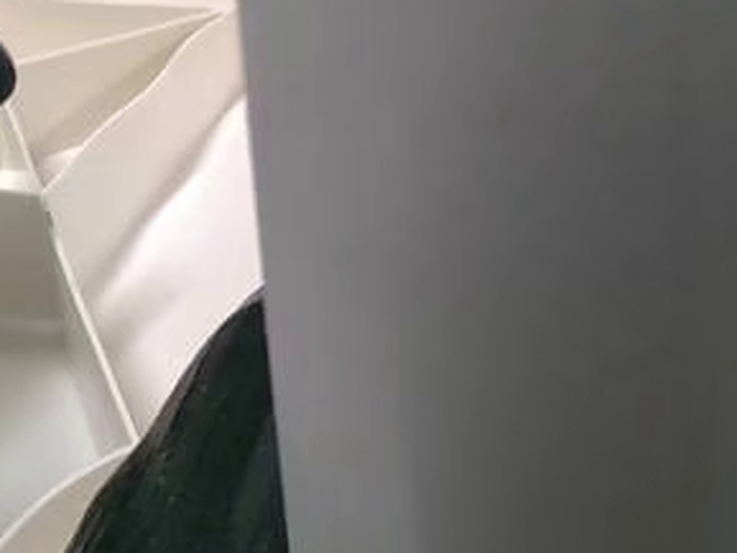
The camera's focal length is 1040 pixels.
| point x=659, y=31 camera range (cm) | 4.6 |
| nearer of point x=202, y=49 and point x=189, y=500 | point x=189, y=500 |
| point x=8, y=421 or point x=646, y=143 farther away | point x=8, y=421 |
